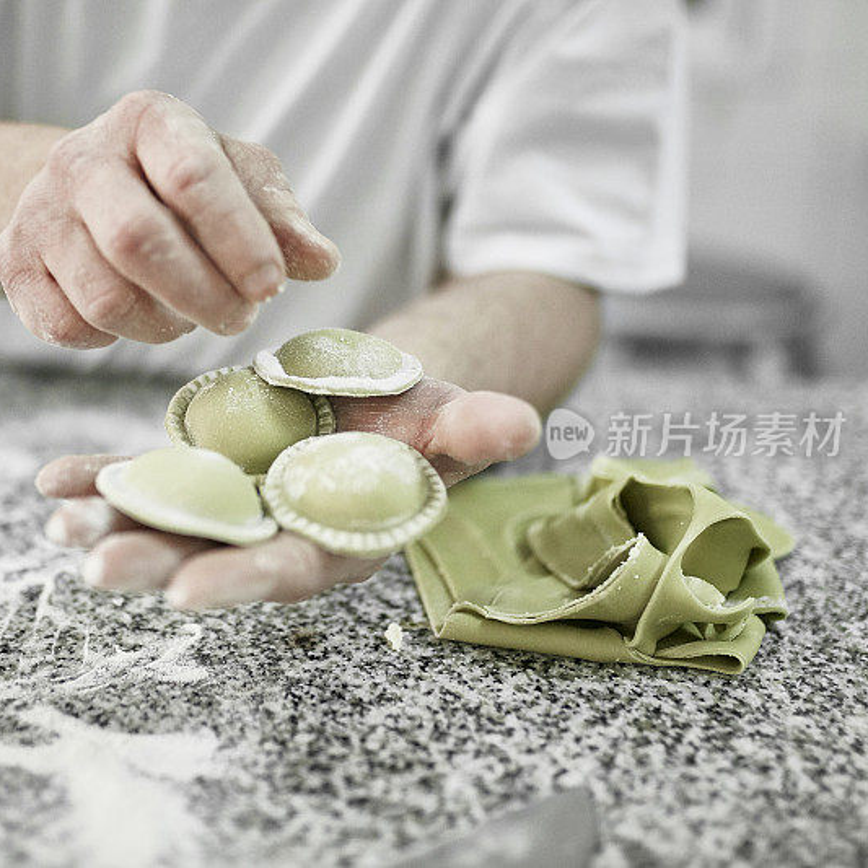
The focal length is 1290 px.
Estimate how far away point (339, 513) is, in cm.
48.0
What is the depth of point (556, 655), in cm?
52.9
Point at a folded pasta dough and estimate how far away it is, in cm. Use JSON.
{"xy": [604, 565], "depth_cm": 53.5}
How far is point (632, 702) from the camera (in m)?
0.502
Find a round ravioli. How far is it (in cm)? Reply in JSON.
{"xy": [355, 492], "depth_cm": 48.3}
